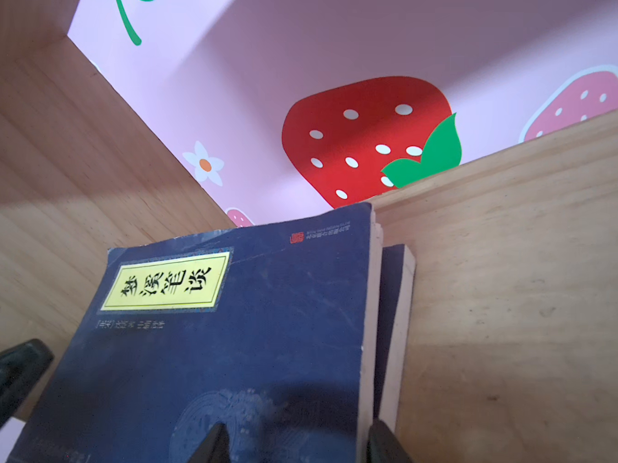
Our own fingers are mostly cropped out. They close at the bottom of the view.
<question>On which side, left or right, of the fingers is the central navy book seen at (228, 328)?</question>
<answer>Left, no doubt.</answer>
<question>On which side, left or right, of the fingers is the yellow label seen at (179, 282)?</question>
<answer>Left, no doubt.</answer>
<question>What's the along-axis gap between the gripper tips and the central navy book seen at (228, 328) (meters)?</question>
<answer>The central navy book seen at (228, 328): 0.040 meters.</answer>
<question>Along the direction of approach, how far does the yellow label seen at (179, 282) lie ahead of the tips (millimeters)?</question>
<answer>Roughly 74 millimeters ahead of the tips.</answer>
